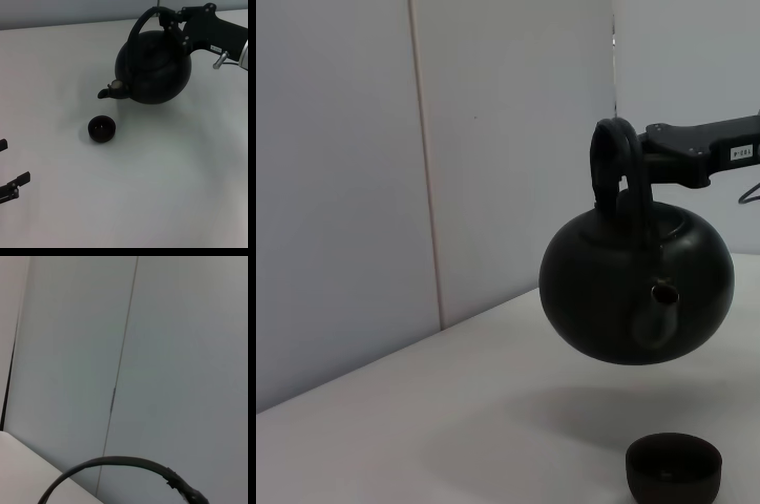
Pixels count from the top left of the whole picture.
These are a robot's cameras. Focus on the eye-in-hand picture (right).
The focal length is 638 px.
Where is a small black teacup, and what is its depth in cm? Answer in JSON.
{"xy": [673, 469], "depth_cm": 36.1}
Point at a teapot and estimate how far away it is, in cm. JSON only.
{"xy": [636, 280], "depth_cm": 34.3}
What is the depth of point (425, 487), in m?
0.370
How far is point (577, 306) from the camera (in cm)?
35.6
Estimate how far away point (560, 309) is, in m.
0.365
